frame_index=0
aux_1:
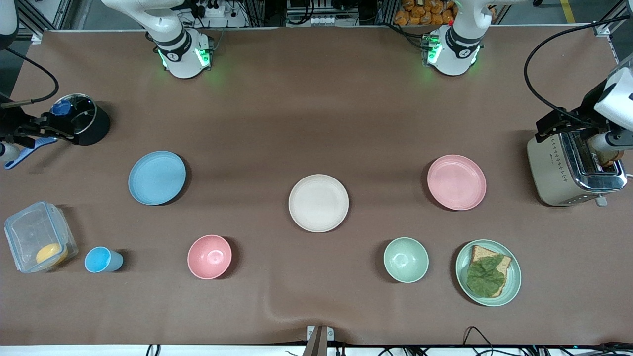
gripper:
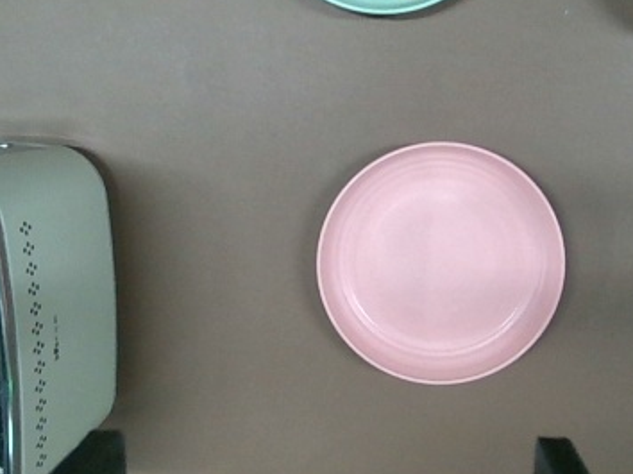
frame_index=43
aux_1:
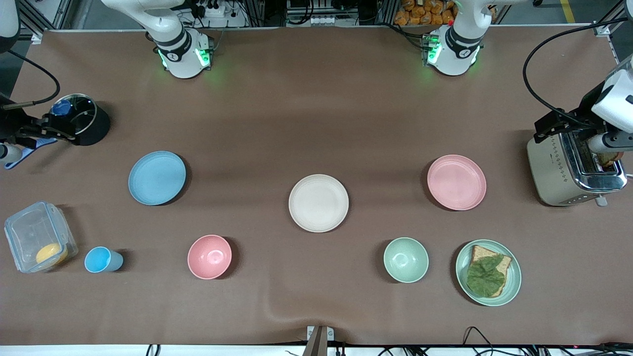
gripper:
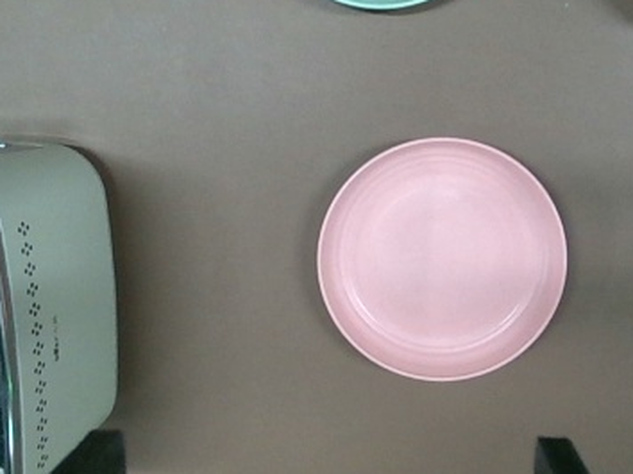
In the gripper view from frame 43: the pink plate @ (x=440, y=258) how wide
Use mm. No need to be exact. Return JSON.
{"value_mm": 203}
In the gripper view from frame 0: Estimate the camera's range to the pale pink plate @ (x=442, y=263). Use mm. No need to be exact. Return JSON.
{"value_mm": 578}
